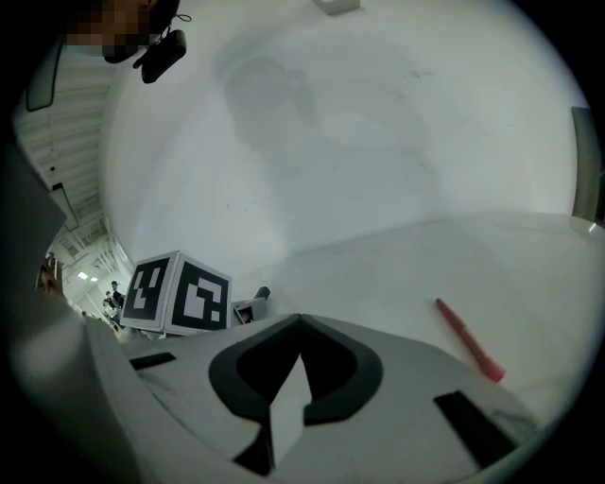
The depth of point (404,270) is 19.2 cm.
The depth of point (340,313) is 18.5 cm.
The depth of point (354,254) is 28.3 cm.
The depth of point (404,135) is 20.1 cm.
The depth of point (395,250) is 23.6 cm.
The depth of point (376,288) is 19.1 cm.
